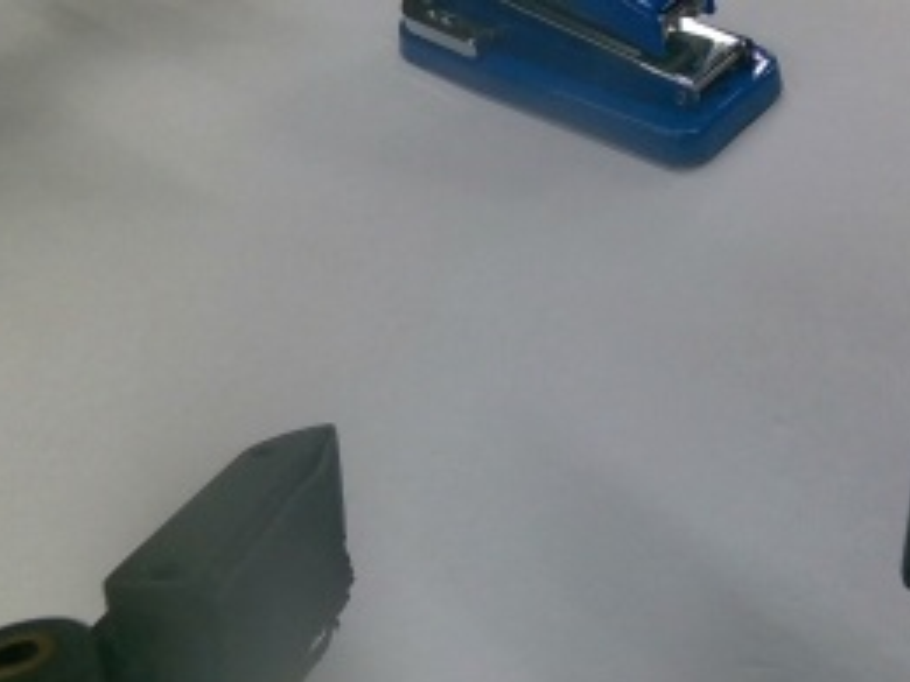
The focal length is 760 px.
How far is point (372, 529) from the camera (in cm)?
16.6
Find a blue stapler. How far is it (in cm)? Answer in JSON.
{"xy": [614, 64], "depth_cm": 21.7}
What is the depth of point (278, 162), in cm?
24.7
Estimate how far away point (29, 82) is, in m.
0.307
